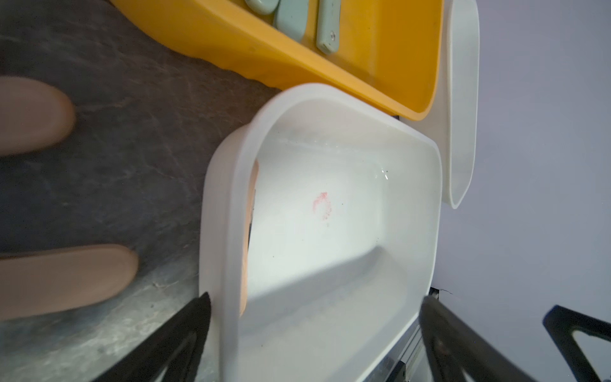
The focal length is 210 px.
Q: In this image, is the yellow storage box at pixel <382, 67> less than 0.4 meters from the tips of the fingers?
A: Yes
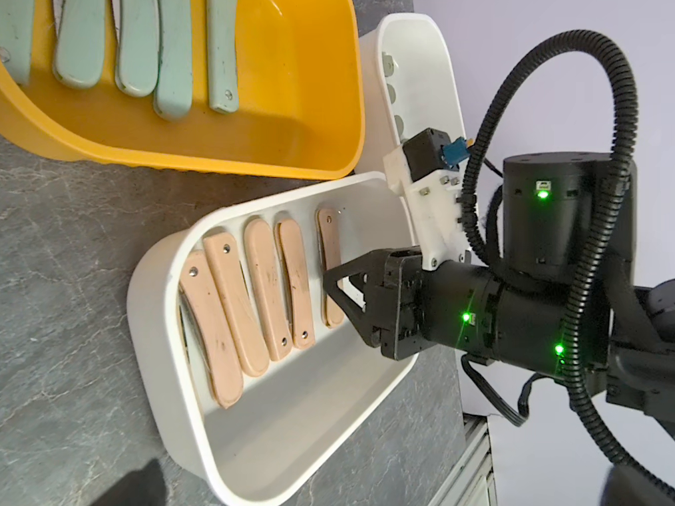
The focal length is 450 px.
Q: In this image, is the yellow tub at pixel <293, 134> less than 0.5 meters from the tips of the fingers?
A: Yes
